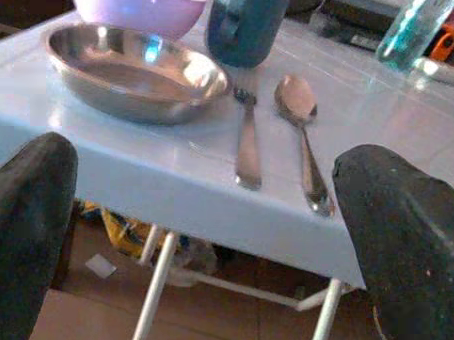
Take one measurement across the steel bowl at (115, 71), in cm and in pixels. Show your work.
Actual span ≈ 11.5 cm
Edges: (51, 58), (225, 94)
Apparent span = √((225 - 51)² + (94 - 58)²) = 178 px
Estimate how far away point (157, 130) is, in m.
0.26
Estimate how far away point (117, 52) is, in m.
0.34
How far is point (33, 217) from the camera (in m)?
0.07
